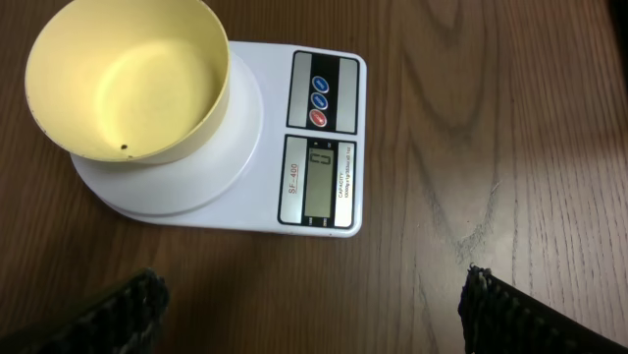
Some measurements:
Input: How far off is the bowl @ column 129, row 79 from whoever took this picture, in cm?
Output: 22.8 centimetres
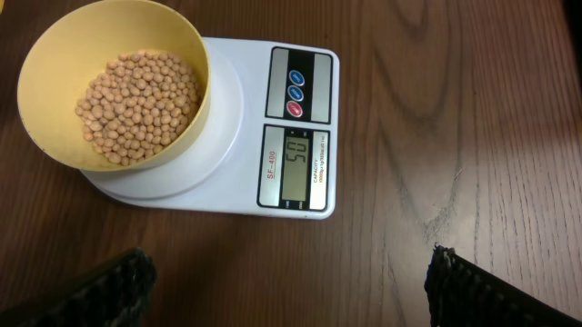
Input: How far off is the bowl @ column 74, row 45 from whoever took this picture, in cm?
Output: 20.5 centimetres
